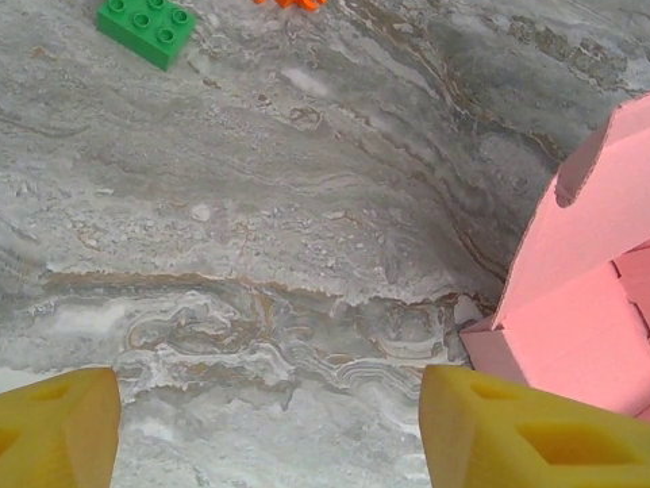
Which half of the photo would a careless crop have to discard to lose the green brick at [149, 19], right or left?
left
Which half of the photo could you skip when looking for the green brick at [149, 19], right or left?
right
